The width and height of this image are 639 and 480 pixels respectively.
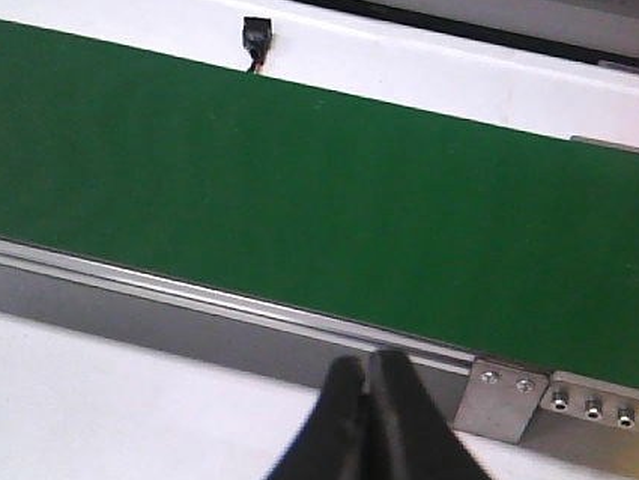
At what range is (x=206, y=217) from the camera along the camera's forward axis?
0.366 metres

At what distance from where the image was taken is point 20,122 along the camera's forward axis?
0.404 meters

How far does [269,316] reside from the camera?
1.123 feet

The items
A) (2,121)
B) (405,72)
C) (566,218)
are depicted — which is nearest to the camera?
(566,218)

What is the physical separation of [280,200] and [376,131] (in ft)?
0.236

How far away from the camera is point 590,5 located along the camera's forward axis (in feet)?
1.686

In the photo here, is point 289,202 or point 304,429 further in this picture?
point 289,202

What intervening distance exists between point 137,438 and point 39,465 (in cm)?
4.4

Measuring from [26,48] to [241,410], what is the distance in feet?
0.798

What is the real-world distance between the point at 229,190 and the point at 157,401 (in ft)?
0.367

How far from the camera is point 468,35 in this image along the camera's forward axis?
57.4 cm

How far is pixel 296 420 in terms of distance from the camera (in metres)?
0.378

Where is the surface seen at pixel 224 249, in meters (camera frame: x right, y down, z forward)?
(-0.045, 0.004, 0.355)

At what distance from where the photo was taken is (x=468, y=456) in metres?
0.083

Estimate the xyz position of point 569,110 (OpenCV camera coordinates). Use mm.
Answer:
(180, -93, 521)

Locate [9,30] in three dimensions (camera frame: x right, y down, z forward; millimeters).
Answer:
(-183, -124, 451)

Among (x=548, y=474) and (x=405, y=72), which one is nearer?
(x=548, y=474)

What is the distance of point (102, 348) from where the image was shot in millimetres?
401

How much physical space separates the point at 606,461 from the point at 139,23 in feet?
1.456

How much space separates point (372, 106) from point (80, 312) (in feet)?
0.624

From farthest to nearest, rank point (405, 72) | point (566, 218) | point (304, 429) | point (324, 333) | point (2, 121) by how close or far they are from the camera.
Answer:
point (405, 72) → point (2, 121) → point (566, 218) → point (324, 333) → point (304, 429)

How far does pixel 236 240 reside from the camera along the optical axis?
14.09 inches

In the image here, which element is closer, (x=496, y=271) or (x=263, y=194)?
(x=496, y=271)
